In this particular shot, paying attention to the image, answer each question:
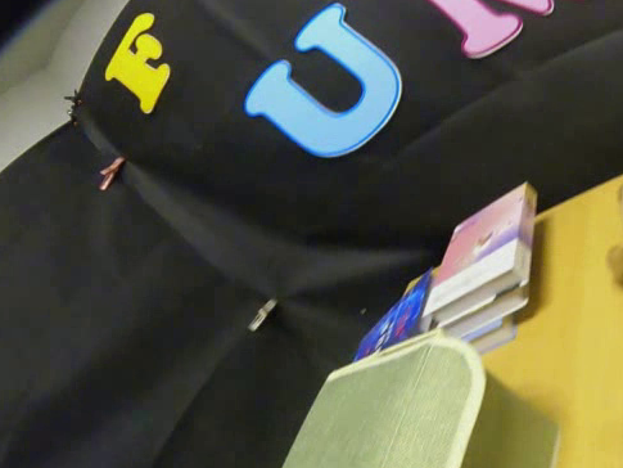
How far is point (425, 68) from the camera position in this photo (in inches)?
28.38

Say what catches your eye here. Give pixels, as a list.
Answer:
- pale green fabric storage box [380,453]

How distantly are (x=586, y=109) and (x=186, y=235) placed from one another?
1.093 m

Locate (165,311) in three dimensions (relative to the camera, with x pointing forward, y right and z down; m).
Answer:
(1.156, -0.438, 0.211)

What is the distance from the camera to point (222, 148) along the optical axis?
108.7 cm

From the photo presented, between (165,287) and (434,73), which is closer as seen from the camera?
(434,73)

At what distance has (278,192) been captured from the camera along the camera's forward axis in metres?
1.084

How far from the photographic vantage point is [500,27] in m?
0.605

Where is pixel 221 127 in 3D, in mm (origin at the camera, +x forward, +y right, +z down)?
(1051, -257, -312)

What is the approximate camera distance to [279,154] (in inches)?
39.85

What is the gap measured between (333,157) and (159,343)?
70.3 cm

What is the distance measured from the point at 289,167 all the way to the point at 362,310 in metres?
0.519

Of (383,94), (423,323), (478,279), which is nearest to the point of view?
(478,279)

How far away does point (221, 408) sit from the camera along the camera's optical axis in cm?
104.1

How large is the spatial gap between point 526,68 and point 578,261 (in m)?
0.403

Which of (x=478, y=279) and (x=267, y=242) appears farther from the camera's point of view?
(x=267, y=242)

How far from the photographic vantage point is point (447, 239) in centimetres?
91.9

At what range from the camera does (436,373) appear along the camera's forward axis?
0.919ft
